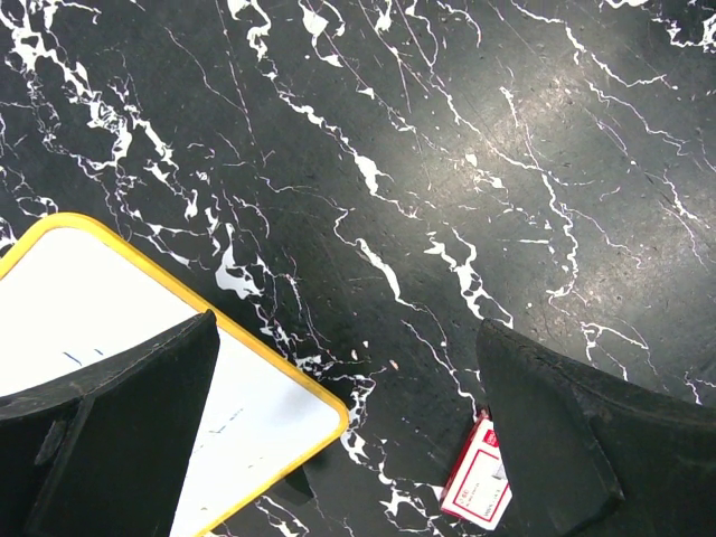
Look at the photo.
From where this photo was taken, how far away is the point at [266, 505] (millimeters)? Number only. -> 336
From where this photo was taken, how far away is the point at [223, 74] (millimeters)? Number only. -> 318
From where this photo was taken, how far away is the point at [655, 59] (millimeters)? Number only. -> 259
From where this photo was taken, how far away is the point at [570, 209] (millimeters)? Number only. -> 275
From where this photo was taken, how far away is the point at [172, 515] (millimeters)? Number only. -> 114
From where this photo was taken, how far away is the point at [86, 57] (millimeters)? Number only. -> 341
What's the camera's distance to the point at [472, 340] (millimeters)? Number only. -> 294
